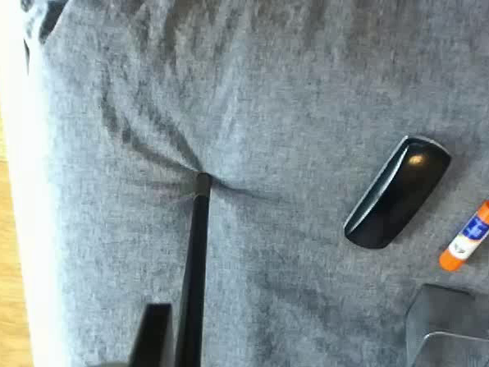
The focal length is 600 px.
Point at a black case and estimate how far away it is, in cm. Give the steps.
Position in the image: (399, 192)
Opposite edges: (361, 246), (434, 141)
Apparent size = √((434 - 361)² + (246 - 141)²) = 128 px
Real size ≈ 15.5 cm
Depth = focal length × real size / apparent size = 600 × 15.5 / 128 = 72.7 cm
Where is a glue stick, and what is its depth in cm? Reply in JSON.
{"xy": [473, 234], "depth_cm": 74.3}
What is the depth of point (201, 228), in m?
0.73
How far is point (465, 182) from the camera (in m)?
0.74
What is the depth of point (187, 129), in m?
0.75
